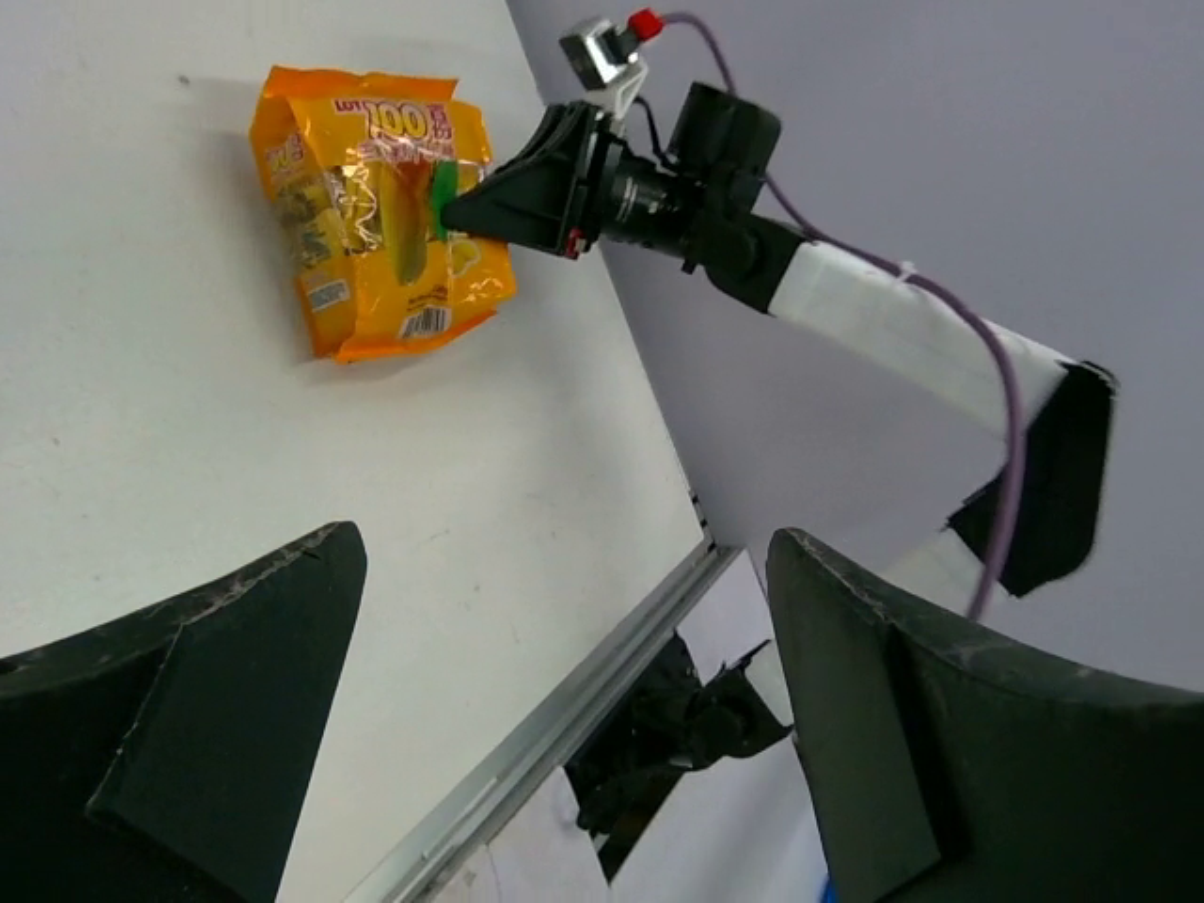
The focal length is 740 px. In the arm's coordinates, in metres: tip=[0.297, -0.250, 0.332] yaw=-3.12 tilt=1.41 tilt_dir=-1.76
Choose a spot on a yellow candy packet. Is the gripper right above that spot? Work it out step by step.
Yellow candy packet: pixel (362, 155)
Spot straight below the gripper: (30, 673)
Error right in the image ≈ 0.059 m
Error up in the image ≈ 0.296 m
Image right, in the arm's axes = (cos(yaw), sin(yaw)) = (cos(-3.12), sin(-3.12)) = (-1.000, -0.022)
Image up, in the arm's axes = (-sin(yaw), cos(yaw)) = (0.022, -1.000)
Move = error right * image right + error up * image up = 0.059 * (-1.000, -0.022) + 0.296 * (0.022, -1.000) = (-0.052, -0.297) m
Target = tip + move = (0.297, -0.250) + (-0.052, -0.297) = (0.245, -0.547) m
Distance to move = sqrt((-0.052)^2 + (-0.297)^2) = 0.302 m
Lined up (within 0.02 m)? 0.302 >= 0.02, so no
